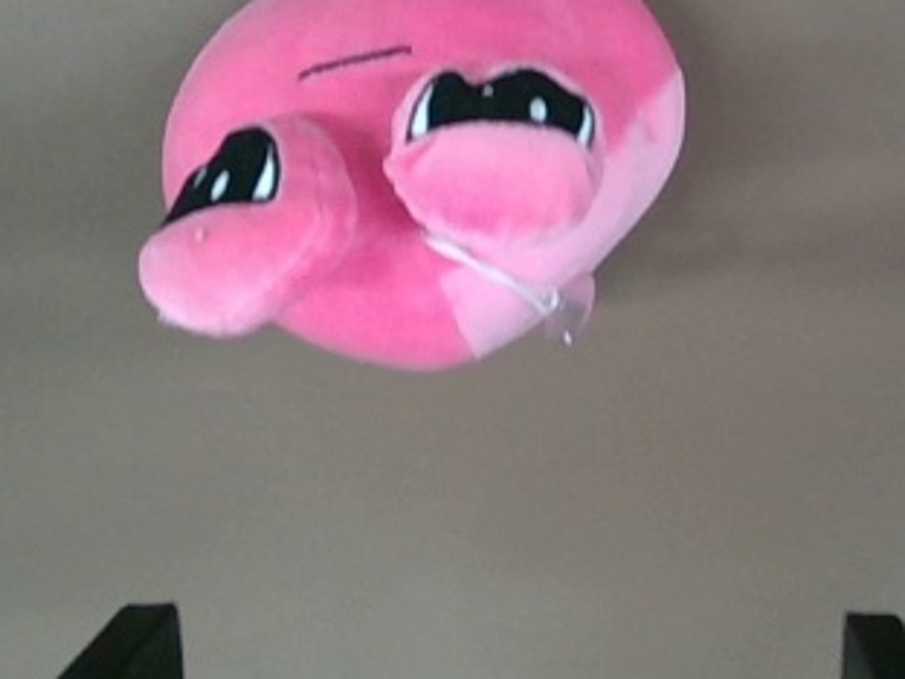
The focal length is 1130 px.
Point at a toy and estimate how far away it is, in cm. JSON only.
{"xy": [413, 143], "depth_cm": 28.2}
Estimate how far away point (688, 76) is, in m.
0.465
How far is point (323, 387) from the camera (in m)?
0.514
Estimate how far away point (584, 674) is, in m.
0.574
